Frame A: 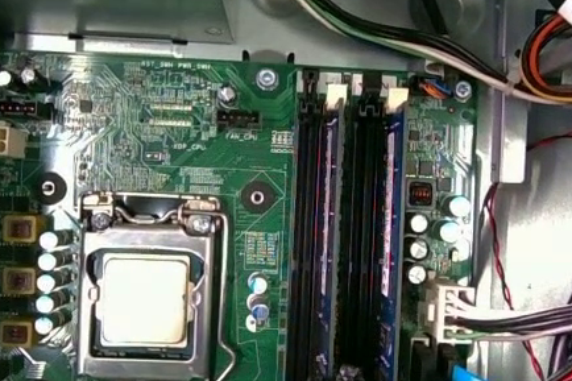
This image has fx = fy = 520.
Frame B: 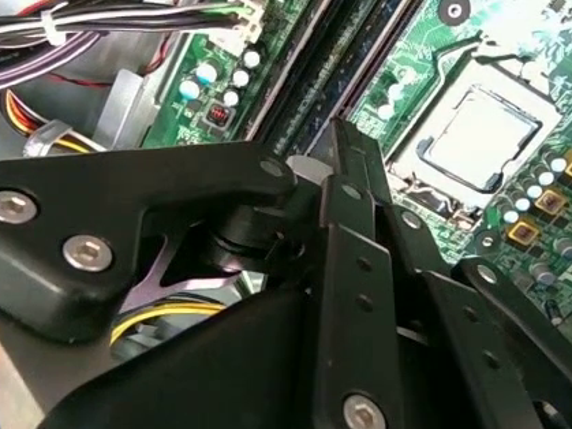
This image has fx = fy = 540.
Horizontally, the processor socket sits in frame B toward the right.
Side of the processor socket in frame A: left.
